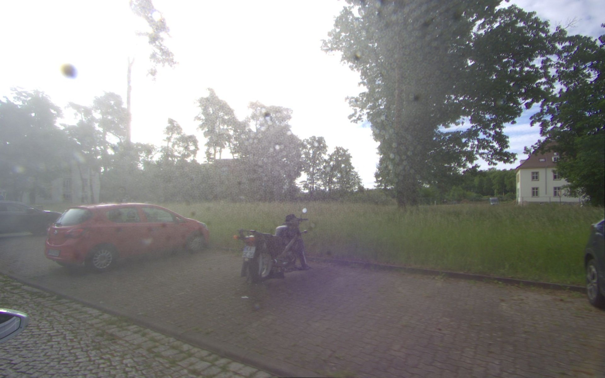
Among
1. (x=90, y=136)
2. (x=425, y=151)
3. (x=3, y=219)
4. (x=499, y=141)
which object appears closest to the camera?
(x=3, y=219)

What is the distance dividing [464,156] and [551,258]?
85.6 ft

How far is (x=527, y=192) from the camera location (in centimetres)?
7775

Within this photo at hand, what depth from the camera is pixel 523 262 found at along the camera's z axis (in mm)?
6108

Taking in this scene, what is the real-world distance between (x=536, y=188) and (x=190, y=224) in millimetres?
91558

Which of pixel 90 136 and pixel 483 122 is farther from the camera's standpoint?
pixel 90 136

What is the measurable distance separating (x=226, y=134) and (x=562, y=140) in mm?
51089

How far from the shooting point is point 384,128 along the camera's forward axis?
88.0 feet

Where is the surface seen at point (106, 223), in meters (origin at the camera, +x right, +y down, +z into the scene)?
(-4.43, 0.61, 6.95)

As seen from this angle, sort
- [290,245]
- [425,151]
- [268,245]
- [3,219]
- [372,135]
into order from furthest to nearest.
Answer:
[372,135] → [425,151] → [3,219] → [290,245] → [268,245]

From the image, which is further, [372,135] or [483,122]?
[372,135]

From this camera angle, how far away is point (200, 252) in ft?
29.9

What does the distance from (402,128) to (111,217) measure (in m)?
17.8

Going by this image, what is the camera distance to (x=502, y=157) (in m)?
25.6

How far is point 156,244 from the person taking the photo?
788cm

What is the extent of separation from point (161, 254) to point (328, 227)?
190 inches

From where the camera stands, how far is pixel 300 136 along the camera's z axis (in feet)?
180

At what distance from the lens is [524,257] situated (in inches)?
247

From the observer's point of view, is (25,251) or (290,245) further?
(25,251)

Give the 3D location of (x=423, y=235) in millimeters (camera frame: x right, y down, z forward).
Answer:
(2881, 942, 7390)

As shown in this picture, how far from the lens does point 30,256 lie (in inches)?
346

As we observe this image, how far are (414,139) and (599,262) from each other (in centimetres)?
1640

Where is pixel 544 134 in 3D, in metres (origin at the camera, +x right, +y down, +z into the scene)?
(32.97, -7.94, 42.26)
